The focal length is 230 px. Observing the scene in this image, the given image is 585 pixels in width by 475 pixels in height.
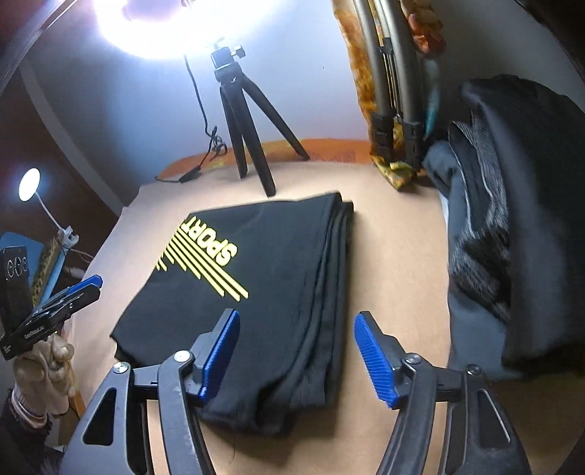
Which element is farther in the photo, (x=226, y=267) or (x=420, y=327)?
(x=226, y=267)

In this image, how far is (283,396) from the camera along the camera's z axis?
13.0 cm

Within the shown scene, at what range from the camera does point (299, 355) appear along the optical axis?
0.475ft

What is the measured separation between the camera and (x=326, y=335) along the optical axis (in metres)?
0.15

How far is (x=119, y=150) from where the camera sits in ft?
2.28

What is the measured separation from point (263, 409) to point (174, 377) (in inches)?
3.83

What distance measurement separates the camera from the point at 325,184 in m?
0.27

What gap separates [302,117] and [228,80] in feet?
0.53

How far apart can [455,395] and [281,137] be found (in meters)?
0.43

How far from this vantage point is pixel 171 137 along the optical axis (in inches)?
19.84

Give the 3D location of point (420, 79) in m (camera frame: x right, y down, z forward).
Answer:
(0.129, -0.178, 0.151)

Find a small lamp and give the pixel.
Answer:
(31, 184)

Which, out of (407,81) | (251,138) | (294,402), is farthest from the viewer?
(251,138)

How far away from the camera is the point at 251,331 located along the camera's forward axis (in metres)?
0.17

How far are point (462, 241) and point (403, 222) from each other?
0.10 metres

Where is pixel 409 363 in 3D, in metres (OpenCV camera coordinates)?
(0.043, 0.041, 0.069)

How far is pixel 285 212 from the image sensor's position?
23.4cm

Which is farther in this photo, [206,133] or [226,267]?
[206,133]
